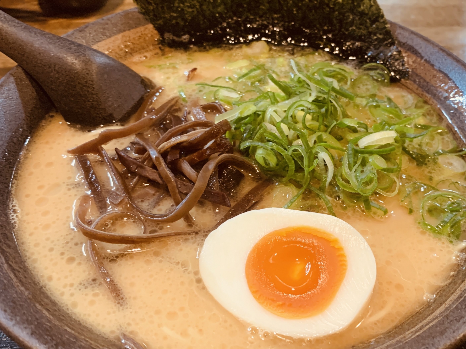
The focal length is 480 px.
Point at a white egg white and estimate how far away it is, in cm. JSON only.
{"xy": [236, 286], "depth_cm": 15.5}
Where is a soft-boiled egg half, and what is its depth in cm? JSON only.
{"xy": [289, 271], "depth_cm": 15.3}
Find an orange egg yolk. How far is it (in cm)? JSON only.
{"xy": [296, 270], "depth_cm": 15.4}
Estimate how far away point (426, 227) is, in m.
0.179
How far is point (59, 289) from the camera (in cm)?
15.7
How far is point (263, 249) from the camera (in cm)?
15.8
